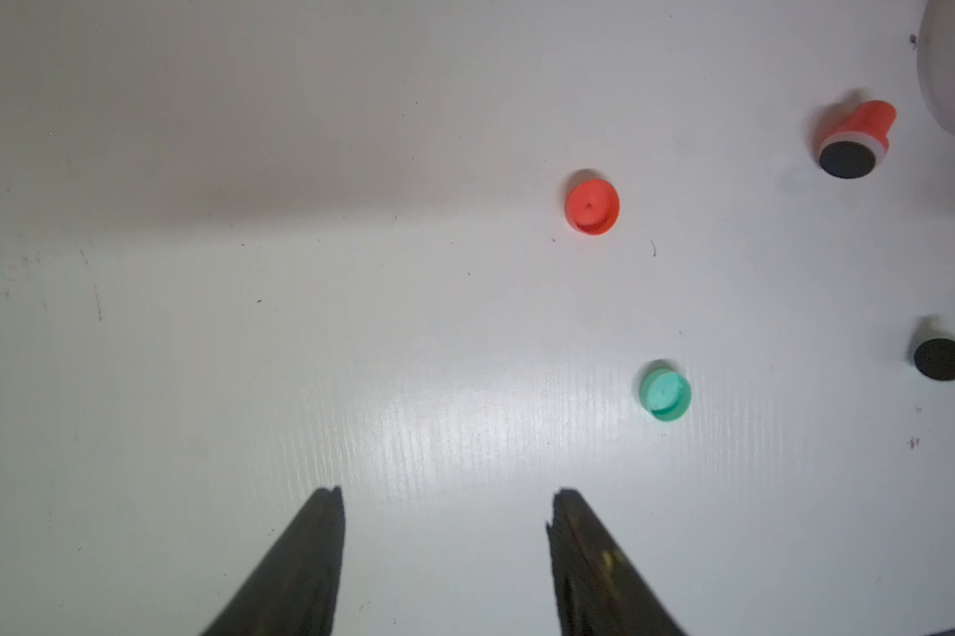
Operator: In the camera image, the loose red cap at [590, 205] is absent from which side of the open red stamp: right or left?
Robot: right
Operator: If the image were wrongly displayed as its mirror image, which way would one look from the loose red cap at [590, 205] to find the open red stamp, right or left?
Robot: left
